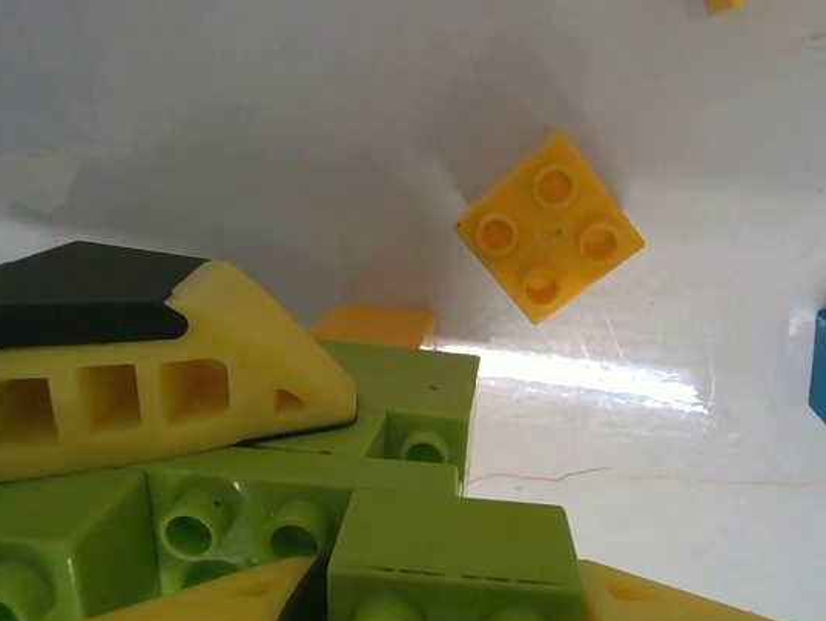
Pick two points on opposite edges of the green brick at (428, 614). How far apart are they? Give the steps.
Real span: about 3.1 cm
Endpoints: (329, 614), (581, 614)
Span in pixels = 581 - 329 = 252 px
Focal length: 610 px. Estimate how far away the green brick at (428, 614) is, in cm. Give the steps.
Depth = focal length * real span / span in pixels = 610 * 3.1 / 252 = 7.5 cm
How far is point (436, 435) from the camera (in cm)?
11.4
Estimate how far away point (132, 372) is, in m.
0.093
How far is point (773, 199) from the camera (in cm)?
16.1
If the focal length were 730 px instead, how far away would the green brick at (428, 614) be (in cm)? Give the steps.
Depth = focal length * real span / span in pixels = 730 * 3.1 / 252 = 9.0 cm
